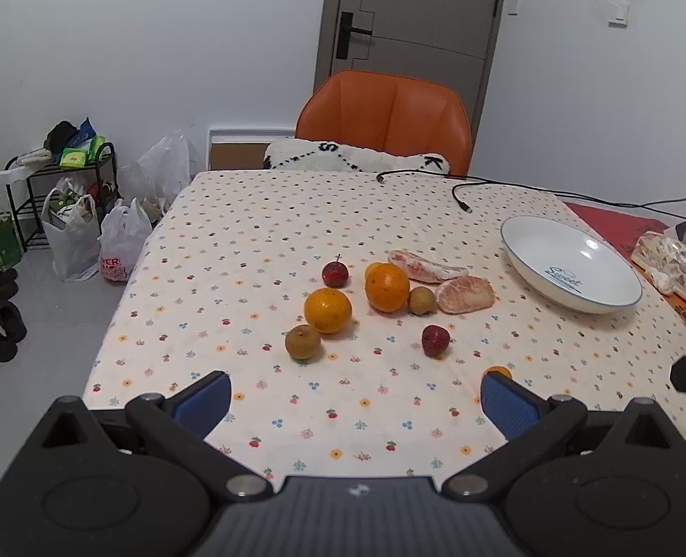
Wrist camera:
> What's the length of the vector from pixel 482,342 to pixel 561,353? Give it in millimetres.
86
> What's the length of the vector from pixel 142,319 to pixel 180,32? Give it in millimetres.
1653
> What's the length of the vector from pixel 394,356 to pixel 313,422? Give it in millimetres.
92
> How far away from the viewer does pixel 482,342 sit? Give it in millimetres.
322
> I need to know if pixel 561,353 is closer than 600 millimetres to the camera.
yes
